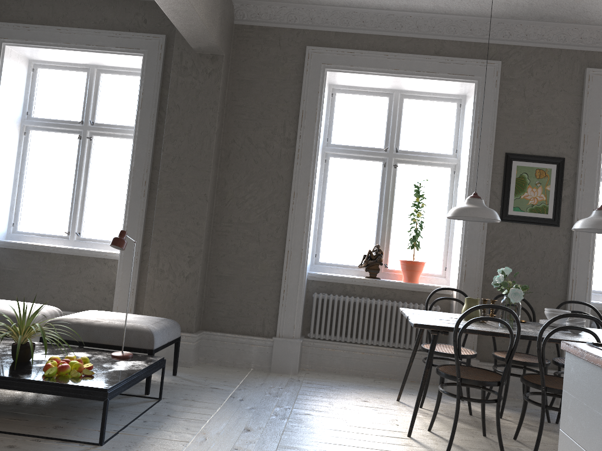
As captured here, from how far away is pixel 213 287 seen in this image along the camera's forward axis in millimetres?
4745

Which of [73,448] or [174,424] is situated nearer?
[73,448]

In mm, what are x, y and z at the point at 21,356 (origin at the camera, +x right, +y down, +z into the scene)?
(-1771, 767, 3054)

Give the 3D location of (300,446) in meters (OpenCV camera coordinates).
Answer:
(-0.13, 1.27, 2.99)

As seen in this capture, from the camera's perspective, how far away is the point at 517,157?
15.2ft

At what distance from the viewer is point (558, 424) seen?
154 inches

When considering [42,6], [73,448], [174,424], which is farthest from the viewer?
[42,6]

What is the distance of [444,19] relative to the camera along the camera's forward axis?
4648mm

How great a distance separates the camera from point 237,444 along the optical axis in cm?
291

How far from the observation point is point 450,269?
16.4 ft

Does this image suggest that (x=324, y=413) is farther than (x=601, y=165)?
No

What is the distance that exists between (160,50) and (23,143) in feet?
5.89

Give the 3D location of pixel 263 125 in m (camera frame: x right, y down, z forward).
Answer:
(-0.55, -0.92, 4.79)

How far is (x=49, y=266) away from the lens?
16.6 feet

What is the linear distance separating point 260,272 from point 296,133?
4.33ft

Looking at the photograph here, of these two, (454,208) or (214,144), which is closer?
(454,208)

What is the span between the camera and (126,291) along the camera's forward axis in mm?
4759

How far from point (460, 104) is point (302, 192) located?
5.90ft

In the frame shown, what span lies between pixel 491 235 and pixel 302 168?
1.79 meters

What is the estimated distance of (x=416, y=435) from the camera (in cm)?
336

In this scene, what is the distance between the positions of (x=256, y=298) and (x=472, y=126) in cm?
250

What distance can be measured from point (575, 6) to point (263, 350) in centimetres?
392

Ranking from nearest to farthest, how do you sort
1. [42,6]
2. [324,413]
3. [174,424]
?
[174,424], [324,413], [42,6]
